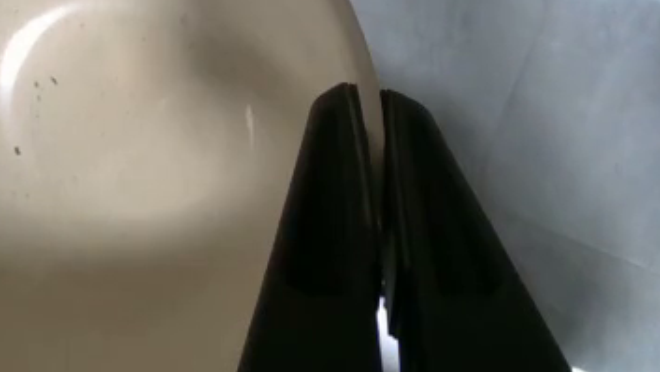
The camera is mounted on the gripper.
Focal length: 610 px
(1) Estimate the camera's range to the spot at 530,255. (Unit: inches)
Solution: 26.4 in
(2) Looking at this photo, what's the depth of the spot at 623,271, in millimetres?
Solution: 653 mm
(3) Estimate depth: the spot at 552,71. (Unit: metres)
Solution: 0.642 m
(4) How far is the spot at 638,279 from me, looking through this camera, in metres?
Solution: 0.650 m
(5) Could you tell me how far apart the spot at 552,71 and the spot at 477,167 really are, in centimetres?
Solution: 12.8 cm
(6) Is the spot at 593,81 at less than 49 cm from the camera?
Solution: nope
